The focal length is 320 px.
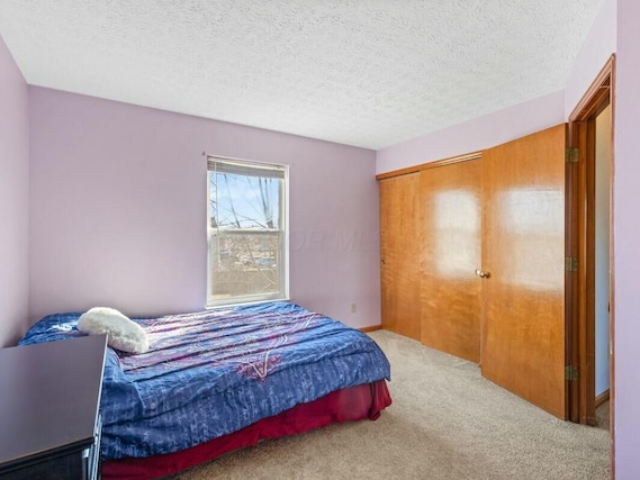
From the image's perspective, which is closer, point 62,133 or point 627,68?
point 627,68

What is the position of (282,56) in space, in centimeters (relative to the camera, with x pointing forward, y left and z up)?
(198, 23, 114)

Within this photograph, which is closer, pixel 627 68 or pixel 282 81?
pixel 627 68

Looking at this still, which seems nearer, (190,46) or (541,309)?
(190,46)

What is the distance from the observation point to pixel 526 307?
240 cm

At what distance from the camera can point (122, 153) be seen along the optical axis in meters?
2.68

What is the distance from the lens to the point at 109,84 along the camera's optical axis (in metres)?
2.36

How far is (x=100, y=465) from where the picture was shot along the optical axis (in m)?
1.37

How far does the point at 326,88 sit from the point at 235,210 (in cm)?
151

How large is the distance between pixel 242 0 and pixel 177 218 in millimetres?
1932

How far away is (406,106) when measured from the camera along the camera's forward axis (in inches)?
109

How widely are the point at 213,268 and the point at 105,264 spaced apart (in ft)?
2.93

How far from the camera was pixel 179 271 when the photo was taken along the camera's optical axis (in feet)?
9.60

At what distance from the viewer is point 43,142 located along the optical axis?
7.91 ft

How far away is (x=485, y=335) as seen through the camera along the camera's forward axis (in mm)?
2777

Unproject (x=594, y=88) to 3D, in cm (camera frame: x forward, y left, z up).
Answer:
(170, -145, 80)

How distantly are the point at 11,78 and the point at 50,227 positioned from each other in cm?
103

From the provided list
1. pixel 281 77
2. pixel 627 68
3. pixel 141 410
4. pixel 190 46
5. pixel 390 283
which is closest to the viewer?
pixel 627 68

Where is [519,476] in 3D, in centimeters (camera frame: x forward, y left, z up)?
(164, -102, -121)

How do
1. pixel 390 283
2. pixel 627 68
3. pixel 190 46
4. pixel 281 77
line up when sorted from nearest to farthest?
pixel 627 68 → pixel 190 46 → pixel 281 77 → pixel 390 283

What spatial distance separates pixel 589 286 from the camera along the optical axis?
2138 mm

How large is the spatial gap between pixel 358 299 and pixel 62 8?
11.8ft

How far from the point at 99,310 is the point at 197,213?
1.19m
